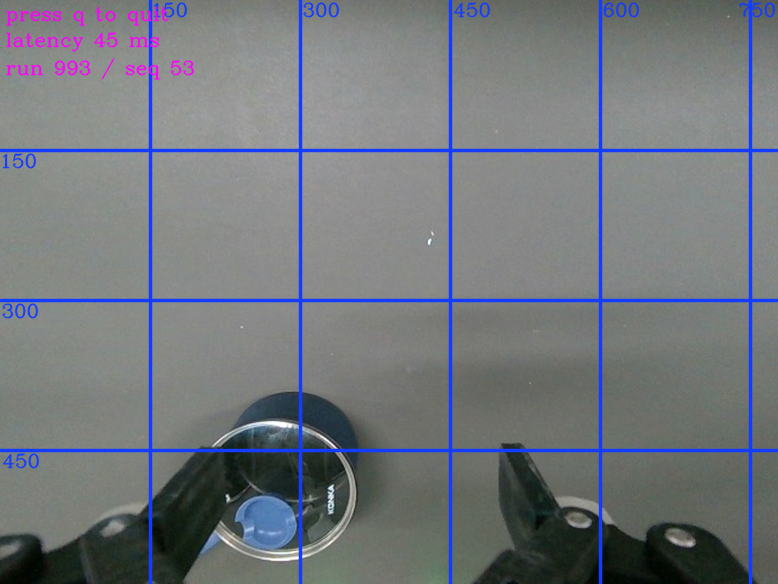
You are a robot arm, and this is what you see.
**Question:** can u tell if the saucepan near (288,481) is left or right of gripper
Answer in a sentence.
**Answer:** I'm going with left.

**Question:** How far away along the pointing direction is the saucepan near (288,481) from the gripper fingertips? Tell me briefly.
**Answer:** Approx. 0.326m.

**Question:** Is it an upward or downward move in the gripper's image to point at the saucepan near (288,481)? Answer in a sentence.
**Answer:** Go down to aim at the saucepan near (288,481).

